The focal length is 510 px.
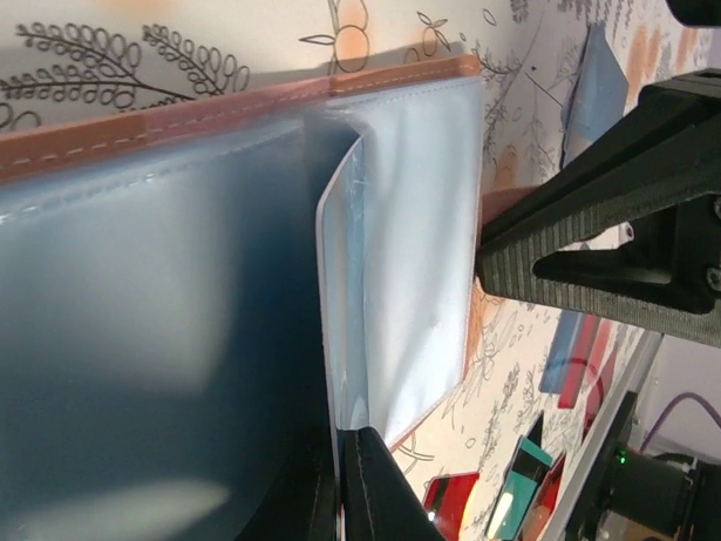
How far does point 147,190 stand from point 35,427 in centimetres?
3.3

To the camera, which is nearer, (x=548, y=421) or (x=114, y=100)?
(x=114, y=100)

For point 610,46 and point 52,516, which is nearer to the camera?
point 52,516

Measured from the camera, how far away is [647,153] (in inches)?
5.62

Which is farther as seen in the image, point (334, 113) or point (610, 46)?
point (610, 46)

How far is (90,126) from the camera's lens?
64 mm

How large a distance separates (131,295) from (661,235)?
0.523 feet

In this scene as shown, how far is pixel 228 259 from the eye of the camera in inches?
3.22

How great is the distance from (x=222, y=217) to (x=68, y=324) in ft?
0.090

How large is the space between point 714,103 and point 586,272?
57 millimetres

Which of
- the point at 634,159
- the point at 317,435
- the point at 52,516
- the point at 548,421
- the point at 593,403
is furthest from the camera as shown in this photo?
the point at 593,403

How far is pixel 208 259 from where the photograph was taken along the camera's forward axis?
78 millimetres

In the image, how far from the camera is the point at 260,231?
0.087 meters

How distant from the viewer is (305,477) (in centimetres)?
7.1

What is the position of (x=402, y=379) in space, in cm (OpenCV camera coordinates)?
(1.1, 2.9, 13.5)

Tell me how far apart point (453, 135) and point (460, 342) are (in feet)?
0.211

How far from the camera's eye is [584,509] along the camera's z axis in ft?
1.511

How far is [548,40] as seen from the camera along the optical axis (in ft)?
0.596

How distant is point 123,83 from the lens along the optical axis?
6.7 centimetres

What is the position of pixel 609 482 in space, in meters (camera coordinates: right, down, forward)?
(0.236, 0.202, 0.493)

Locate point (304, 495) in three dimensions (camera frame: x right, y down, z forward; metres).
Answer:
(-0.007, 0.029, 0.065)

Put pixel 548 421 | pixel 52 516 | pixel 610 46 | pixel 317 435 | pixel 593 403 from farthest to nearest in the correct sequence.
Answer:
pixel 593 403 > pixel 548 421 > pixel 610 46 > pixel 317 435 > pixel 52 516

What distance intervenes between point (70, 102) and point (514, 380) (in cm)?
22.0
